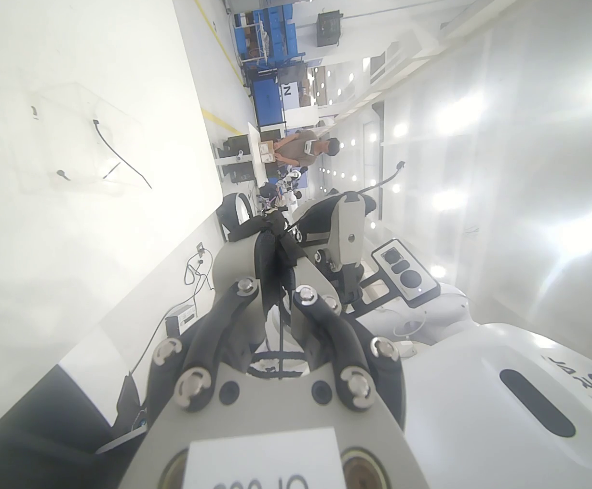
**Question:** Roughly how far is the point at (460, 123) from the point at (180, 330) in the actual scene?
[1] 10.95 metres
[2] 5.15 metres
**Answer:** [2] 5.15 metres

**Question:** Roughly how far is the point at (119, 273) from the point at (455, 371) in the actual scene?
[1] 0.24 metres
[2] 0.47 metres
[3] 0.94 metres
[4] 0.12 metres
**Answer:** [2] 0.47 metres

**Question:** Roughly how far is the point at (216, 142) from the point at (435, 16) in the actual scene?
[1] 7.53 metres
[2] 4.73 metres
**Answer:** [2] 4.73 metres

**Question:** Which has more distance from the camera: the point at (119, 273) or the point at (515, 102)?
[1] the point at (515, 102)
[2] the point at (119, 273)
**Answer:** [1] the point at (515, 102)

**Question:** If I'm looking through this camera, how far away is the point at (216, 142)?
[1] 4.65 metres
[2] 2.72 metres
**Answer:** [2] 2.72 metres

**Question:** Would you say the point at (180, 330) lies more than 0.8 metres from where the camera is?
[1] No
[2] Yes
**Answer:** [2] Yes

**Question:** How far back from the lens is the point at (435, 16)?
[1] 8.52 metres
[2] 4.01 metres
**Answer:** [2] 4.01 metres

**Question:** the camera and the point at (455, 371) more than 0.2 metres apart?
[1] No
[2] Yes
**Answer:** [2] Yes

